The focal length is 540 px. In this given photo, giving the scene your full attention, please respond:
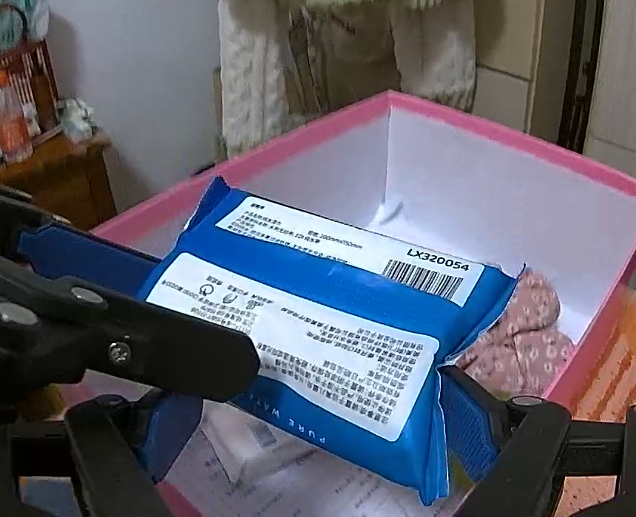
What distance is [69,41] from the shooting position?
3.888 feet

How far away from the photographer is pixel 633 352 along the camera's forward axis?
0.320 meters

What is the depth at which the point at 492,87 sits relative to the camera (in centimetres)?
115.7

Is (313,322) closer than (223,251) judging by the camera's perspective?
Yes

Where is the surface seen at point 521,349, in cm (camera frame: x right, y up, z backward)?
(11.2, -5.0, -28.7)

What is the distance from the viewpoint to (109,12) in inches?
47.74

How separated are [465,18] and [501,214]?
87.3 cm

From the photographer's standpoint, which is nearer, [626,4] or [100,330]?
[100,330]

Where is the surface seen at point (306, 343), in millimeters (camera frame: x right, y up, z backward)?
(-3, -22, -144)

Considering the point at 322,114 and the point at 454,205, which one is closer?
the point at 454,205

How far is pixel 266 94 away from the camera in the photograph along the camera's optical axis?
92.7 cm

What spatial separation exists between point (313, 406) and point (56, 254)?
0.098m

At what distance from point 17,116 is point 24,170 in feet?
0.365

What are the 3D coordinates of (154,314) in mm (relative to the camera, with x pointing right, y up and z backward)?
(-34, -12, -113)

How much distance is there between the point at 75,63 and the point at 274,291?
1313mm

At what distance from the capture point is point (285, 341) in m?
0.145

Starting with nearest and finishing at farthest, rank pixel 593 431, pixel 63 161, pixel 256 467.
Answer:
pixel 593 431
pixel 256 467
pixel 63 161

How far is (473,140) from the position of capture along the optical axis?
1.151 feet

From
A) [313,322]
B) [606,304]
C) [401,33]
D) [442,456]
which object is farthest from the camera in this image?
[401,33]

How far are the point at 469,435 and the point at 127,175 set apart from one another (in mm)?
1485

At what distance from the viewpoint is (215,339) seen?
0.410 ft

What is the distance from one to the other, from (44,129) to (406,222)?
868 mm

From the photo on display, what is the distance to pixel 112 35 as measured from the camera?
4.099ft
